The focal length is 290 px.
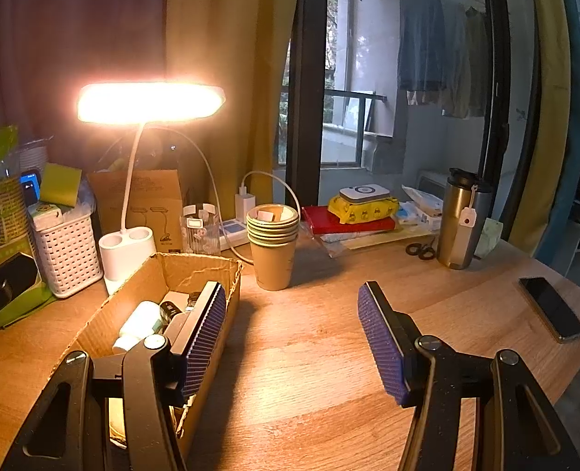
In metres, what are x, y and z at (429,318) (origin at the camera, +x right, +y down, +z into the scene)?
(0.190, 0.117, 0.348)

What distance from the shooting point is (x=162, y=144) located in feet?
1.53

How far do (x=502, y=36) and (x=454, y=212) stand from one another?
0.96 metres

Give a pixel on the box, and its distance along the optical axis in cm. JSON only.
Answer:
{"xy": [198, 270], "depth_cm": 37.1}

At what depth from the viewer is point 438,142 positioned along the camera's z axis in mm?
2105

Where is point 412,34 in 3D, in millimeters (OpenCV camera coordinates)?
(757, -1212, 1311)

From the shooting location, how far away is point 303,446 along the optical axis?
200 mm

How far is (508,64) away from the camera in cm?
72.5

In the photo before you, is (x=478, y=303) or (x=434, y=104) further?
(x=434, y=104)

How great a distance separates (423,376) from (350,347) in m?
0.26

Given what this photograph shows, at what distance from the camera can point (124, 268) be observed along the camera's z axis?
378mm

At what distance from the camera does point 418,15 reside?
119.9 cm

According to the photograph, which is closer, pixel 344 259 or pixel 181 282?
pixel 181 282

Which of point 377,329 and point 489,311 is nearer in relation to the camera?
point 377,329

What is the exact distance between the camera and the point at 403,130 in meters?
2.15

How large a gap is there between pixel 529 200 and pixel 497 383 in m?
1.19

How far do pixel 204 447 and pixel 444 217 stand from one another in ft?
1.55

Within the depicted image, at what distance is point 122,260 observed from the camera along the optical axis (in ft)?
1.22
